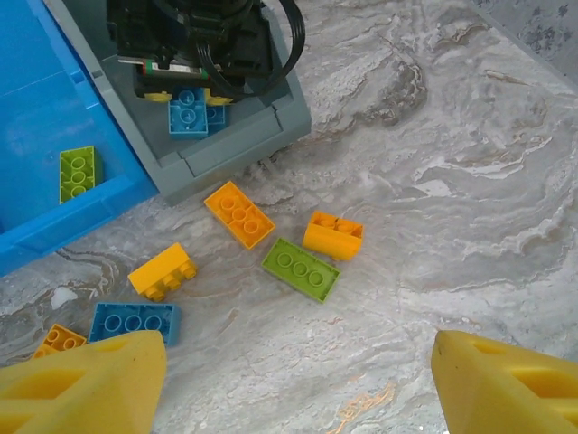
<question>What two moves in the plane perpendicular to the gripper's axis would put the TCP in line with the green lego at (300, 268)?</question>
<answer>right: 0.002 meters, down: 0.104 meters</answer>
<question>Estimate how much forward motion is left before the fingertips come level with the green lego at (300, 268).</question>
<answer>0.194 meters</answer>
